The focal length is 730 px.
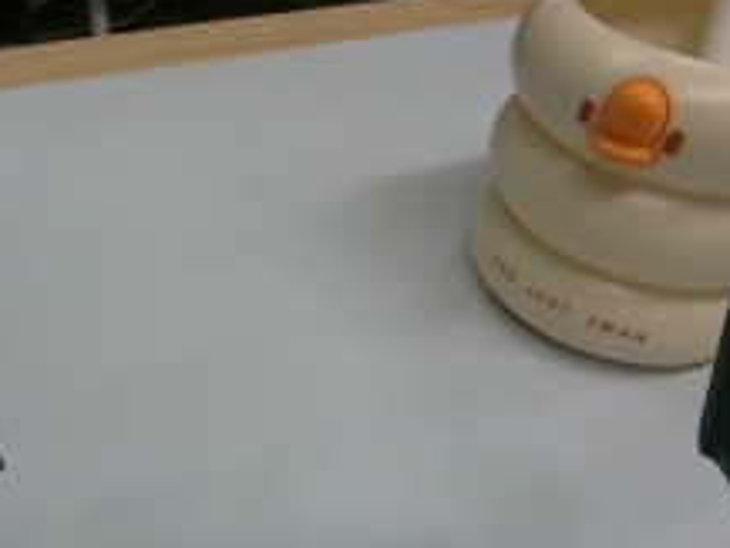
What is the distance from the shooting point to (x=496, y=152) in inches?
9.54

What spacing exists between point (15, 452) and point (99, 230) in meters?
0.103

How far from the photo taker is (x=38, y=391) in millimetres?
211

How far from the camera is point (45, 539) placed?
177mm

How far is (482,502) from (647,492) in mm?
47

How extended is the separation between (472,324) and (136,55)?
289 millimetres

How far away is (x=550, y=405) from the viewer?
231 millimetres

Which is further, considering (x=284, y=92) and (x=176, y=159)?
(x=284, y=92)

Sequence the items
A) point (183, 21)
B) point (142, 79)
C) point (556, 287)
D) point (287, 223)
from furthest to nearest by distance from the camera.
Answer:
point (183, 21), point (142, 79), point (287, 223), point (556, 287)

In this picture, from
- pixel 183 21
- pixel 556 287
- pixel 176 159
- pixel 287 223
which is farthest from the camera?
pixel 183 21

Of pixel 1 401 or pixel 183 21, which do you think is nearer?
pixel 1 401

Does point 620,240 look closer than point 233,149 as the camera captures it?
Yes

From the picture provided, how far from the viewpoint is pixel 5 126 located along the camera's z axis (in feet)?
1.061

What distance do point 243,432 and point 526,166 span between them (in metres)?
0.114

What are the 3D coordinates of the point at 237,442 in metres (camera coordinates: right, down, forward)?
(-0.037, 0.048, 0.206)

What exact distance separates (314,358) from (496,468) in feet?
0.211

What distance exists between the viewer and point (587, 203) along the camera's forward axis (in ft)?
0.695

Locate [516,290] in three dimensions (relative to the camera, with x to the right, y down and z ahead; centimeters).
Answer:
(4.8, 0.6, 24.4)

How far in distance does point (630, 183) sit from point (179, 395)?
0.462 ft

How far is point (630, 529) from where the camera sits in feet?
0.660

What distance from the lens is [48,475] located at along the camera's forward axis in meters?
0.190

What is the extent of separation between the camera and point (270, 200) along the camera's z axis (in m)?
0.298

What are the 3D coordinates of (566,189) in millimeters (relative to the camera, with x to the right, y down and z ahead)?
(56, -24, 215)
